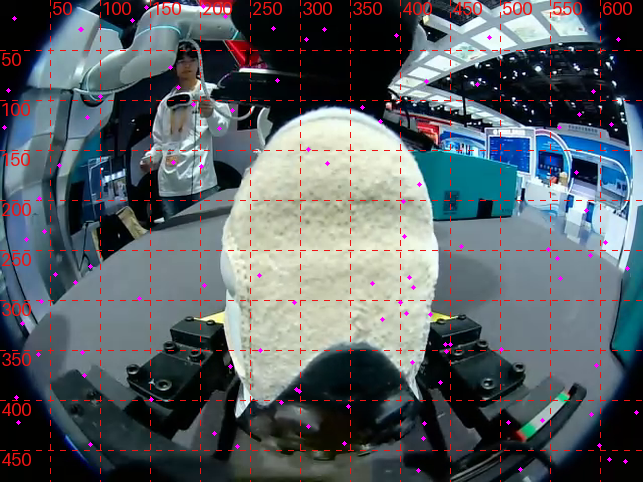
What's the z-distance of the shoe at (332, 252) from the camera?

2.1 in

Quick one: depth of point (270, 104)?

3.8 in

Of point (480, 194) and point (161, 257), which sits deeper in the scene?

point (480, 194)

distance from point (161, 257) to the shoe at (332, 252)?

12.1 in

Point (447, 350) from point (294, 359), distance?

2.3 in

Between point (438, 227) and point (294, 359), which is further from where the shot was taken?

point (438, 227)

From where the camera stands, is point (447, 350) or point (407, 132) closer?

point (447, 350)

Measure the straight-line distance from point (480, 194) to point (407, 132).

15.8 in

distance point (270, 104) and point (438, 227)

13.8 in

